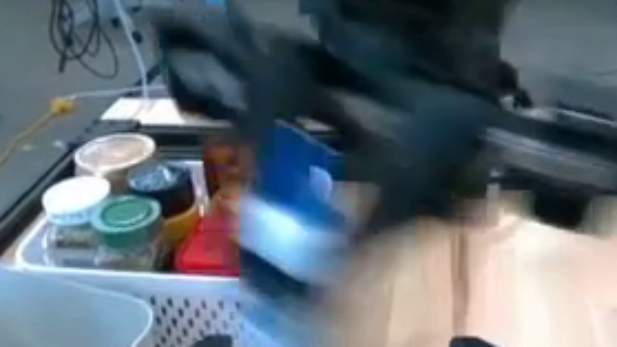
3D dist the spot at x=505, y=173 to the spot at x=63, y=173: 538 mm
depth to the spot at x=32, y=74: 3551 mm
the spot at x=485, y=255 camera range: 577 mm
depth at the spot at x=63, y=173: 701 mm
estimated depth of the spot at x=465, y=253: 581 mm
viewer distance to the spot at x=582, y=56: 3354 mm
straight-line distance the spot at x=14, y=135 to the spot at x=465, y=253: 2722 mm
